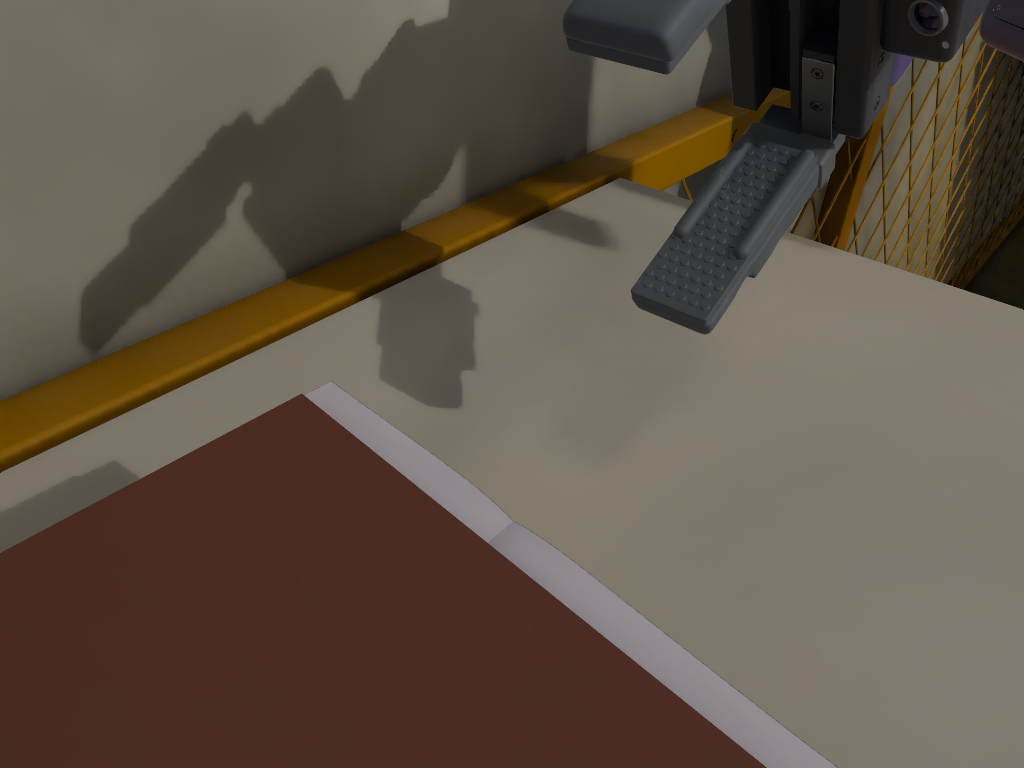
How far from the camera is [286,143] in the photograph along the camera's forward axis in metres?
0.398

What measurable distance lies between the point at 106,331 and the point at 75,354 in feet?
0.050

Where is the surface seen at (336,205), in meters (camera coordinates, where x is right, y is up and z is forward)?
(-0.087, 0.088, 0.438)

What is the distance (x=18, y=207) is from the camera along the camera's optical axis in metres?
0.315

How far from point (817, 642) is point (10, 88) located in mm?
316

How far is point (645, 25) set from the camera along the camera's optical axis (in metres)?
0.191

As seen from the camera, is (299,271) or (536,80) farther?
(536,80)

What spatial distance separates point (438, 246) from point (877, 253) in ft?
3.354

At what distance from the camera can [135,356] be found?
0.366 meters

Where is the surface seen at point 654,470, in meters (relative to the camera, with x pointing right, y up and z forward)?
(0.053, -0.032, 0.329)

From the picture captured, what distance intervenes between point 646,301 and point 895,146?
1.130 m

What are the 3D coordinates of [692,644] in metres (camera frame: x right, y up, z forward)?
(0.054, -0.077, 0.263)

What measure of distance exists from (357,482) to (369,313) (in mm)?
210

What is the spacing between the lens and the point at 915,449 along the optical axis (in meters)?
0.350

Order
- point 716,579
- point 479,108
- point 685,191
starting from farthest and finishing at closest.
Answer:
point 685,191, point 479,108, point 716,579

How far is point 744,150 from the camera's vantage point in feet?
0.996

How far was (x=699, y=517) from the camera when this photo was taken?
30.9 cm

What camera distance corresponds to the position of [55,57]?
1.001ft

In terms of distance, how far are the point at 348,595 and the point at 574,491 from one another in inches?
5.56

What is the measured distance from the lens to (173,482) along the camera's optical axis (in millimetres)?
201

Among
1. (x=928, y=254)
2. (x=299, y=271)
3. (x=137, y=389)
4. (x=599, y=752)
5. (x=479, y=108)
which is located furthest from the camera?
(x=928, y=254)

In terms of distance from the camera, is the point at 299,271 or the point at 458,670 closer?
the point at 458,670

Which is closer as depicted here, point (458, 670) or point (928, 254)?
point (458, 670)
